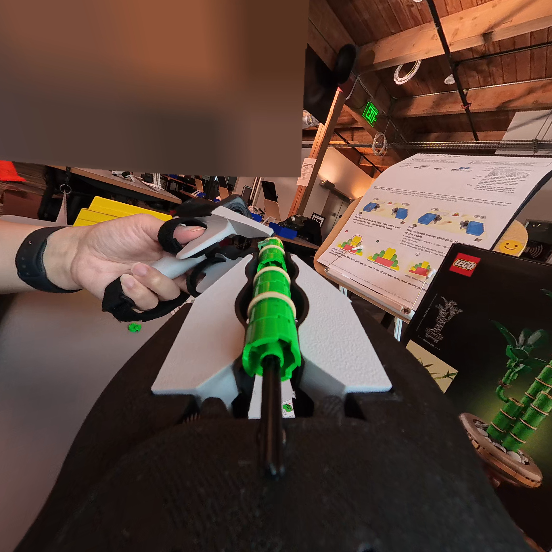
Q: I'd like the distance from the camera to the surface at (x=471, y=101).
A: 3336 millimetres
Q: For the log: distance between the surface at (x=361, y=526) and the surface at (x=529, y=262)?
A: 328 millimetres
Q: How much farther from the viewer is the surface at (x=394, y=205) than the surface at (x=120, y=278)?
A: 312 millimetres
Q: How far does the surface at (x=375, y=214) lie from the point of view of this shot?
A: 536 millimetres
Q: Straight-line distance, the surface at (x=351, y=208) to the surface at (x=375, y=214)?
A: 74 millimetres
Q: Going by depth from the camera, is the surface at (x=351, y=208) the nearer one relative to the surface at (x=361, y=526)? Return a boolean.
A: false
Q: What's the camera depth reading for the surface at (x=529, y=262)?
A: 242 millimetres
